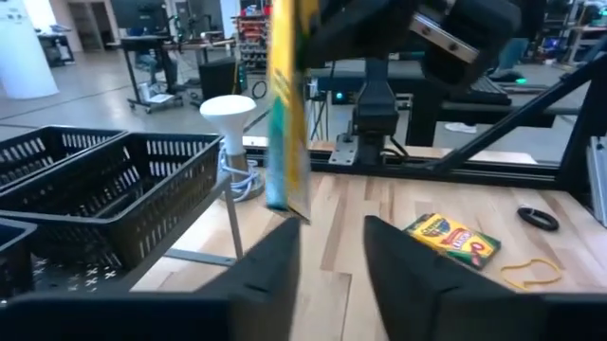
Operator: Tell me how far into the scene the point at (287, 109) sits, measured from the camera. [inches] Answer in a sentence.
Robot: In camera coordinates, the point at (287, 109) has a depth of 5.2 in.
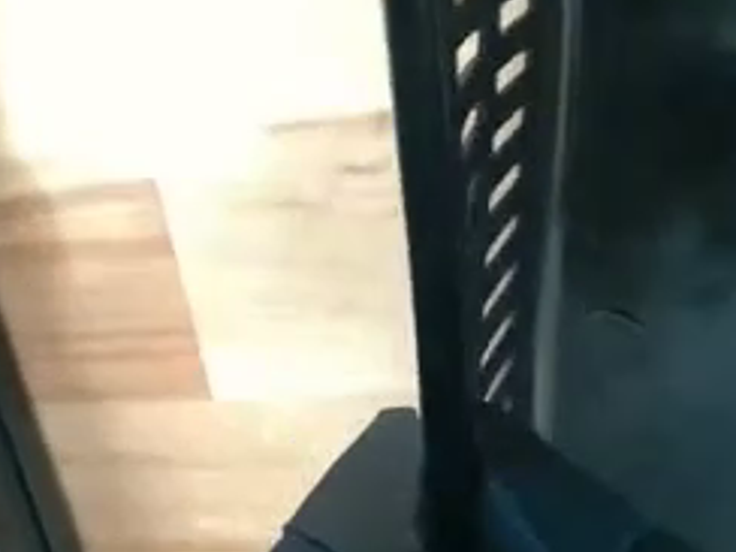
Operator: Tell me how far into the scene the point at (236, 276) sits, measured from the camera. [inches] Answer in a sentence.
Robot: In camera coordinates, the point at (236, 276) has a depth of 5.5 in.
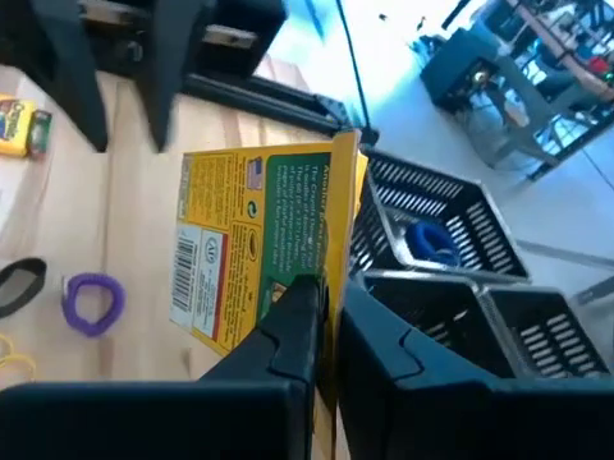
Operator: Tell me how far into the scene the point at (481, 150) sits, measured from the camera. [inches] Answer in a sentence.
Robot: In camera coordinates, the point at (481, 150) has a depth of 122.3 in.
